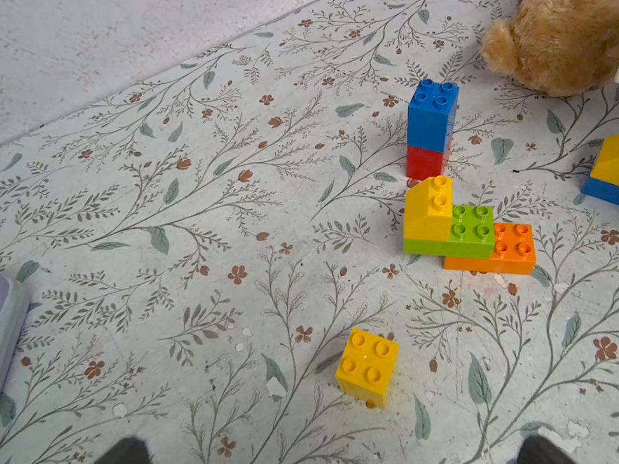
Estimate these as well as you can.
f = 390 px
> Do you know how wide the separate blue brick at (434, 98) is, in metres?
approx. 0.035 m
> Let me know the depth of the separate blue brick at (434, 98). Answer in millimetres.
approx. 306 mm
